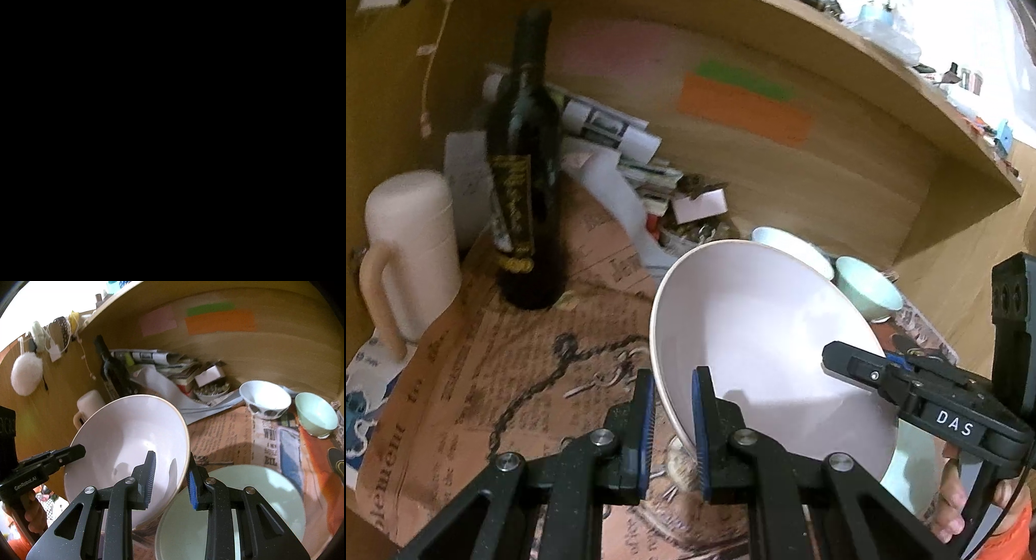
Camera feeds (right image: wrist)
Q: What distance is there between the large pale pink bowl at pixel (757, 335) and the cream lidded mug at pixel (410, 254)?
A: ~25.6 cm
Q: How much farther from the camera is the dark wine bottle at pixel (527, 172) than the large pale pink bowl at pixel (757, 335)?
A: ~3.0 cm
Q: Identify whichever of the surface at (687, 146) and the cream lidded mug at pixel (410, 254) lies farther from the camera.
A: the surface at (687, 146)
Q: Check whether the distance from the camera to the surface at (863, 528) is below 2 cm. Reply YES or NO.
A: NO
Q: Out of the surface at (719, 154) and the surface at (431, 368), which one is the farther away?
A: the surface at (719, 154)
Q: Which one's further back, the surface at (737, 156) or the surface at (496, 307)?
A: the surface at (737, 156)
